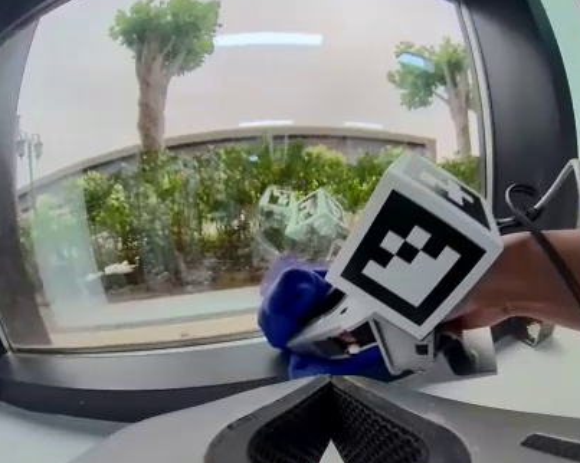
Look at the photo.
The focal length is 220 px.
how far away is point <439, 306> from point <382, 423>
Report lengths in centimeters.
5.8 cm

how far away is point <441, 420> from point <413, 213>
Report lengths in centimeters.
7.9 cm

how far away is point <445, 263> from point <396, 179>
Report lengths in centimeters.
4.2 cm

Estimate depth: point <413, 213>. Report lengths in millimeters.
80 mm

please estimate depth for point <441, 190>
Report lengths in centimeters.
8.2 cm

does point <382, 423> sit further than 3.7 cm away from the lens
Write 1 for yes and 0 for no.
1

